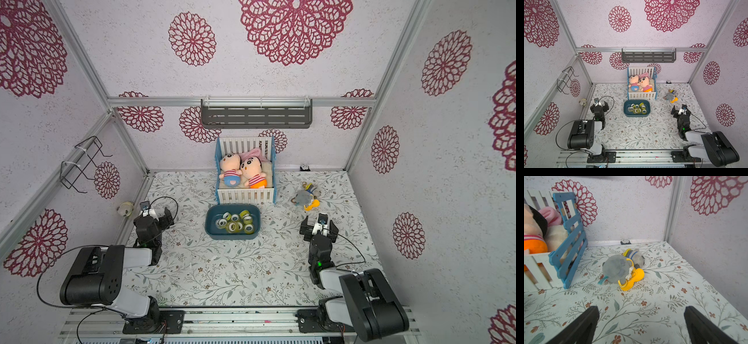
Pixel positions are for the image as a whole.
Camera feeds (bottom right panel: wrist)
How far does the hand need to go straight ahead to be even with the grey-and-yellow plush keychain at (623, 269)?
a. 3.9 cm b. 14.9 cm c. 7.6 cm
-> b
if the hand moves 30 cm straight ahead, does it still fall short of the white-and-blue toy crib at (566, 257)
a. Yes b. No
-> b
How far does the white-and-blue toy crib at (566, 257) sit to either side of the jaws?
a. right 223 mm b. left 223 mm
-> b
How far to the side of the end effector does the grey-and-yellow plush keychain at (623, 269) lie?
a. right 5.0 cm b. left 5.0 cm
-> b
